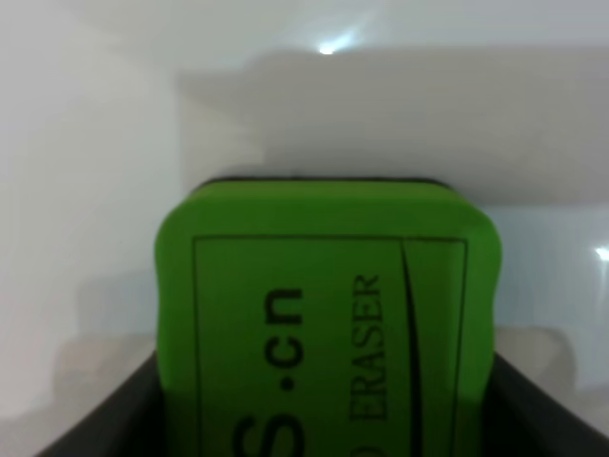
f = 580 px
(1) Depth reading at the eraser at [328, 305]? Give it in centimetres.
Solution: 9.5
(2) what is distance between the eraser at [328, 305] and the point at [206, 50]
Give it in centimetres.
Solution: 5.2
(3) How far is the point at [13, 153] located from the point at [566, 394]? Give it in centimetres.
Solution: 12.7
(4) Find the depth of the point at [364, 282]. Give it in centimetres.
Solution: 9.4
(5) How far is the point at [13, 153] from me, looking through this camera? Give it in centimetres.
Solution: 11.2
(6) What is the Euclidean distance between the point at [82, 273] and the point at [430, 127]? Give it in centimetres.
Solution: 7.5
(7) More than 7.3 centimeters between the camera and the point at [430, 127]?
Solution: yep
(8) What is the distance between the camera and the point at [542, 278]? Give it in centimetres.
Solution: 12.3
